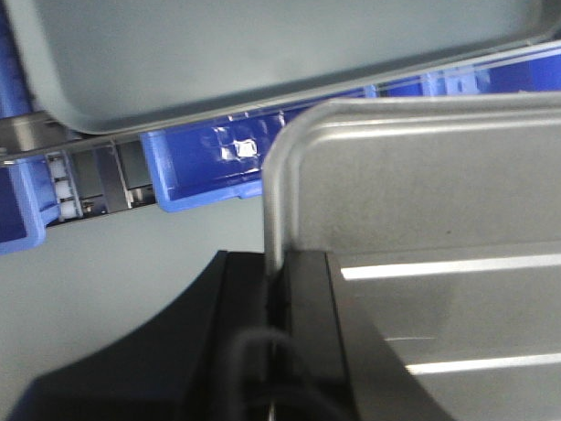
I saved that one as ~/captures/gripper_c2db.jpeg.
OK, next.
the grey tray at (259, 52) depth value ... 27.2 cm
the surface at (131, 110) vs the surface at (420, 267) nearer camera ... the surface at (420, 267)
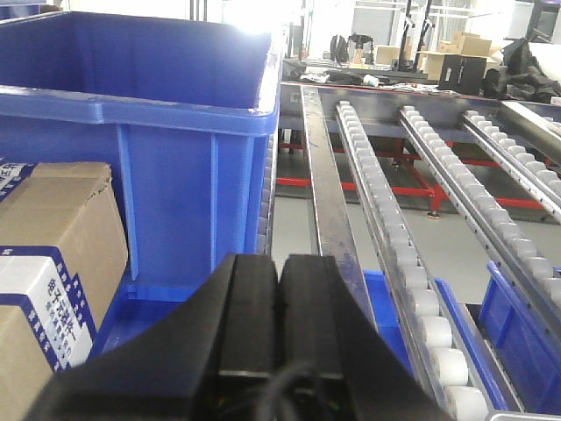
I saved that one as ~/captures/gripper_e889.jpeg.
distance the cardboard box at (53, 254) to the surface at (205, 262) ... 13.9 cm
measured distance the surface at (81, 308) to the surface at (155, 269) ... 9.0 cm
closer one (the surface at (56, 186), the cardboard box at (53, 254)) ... the cardboard box at (53, 254)
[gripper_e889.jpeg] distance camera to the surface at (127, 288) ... 39.1 cm
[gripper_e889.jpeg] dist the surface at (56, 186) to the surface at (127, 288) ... 12.8 cm
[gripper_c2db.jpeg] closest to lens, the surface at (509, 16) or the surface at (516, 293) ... the surface at (516, 293)
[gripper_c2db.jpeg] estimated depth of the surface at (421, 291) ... 14.6 cm
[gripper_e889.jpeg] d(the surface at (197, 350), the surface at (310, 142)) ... 67.7 cm
